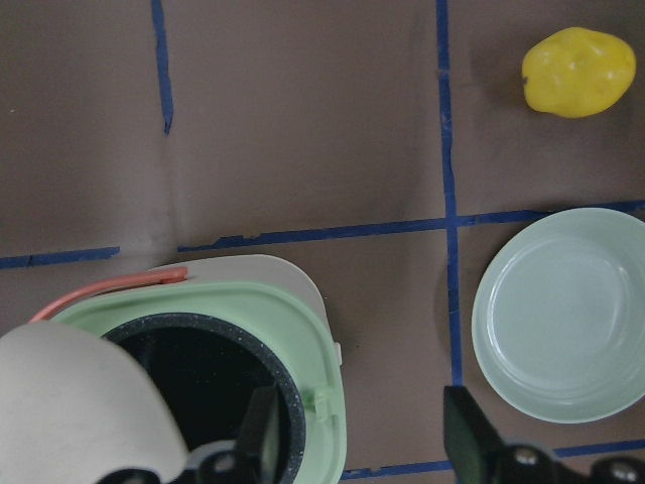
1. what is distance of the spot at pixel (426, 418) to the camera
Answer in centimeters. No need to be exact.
~45 centimeters
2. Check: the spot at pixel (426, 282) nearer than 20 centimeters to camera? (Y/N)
N
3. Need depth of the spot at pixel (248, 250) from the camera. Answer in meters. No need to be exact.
~0.42 meters
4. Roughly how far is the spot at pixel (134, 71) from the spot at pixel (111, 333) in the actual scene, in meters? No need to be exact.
~0.25 meters
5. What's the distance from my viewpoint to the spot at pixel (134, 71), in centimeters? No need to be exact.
~40 centimeters
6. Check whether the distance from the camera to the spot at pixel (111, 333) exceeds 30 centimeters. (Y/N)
N
